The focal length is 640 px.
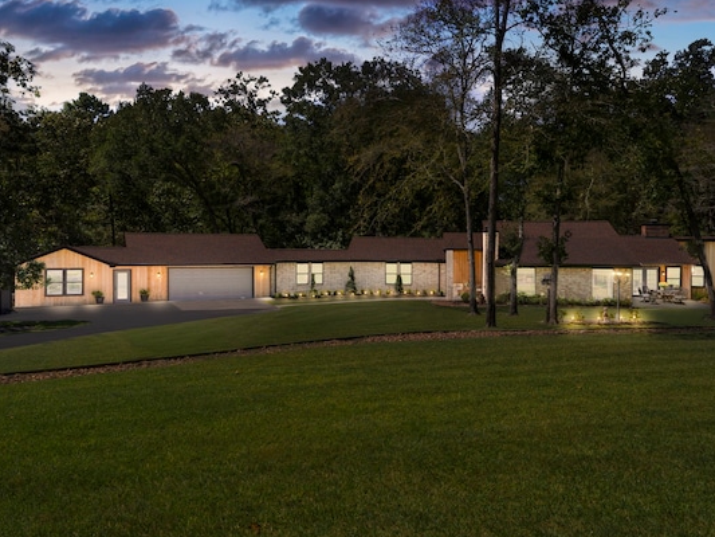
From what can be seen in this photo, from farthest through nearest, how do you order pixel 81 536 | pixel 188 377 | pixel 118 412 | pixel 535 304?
pixel 535 304, pixel 188 377, pixel 118 412, pixel 81 536

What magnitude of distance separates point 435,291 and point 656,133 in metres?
23.8

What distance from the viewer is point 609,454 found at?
764cm

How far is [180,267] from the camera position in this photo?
43.5 metres

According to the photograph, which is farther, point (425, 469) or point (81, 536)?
point (425, 469)

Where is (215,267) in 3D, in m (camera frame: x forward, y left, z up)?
(44.24, 9.88, 0.04)

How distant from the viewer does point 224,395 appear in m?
11.4

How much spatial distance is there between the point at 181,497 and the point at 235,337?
15249 millimetres

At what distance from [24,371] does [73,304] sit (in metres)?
26.3

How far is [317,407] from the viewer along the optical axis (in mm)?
10278

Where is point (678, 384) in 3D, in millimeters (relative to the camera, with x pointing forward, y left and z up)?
(11779, -5938, -2151)

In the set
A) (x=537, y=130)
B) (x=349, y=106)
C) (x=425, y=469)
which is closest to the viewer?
(x=425, y=469)

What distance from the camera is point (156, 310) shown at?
116ft

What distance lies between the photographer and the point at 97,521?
19.6ft

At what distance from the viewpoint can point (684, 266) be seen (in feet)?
131

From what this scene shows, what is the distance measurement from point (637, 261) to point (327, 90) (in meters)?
35.8

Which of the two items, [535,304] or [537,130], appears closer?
[537,130]

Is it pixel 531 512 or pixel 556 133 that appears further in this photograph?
pixel 556 133

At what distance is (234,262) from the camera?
44186mm

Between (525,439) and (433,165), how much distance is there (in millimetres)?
25662

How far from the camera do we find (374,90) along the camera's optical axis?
51077 millimetres

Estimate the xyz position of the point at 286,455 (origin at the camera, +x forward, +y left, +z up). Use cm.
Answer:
(779, 87, -230)

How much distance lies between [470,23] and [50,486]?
888 inches
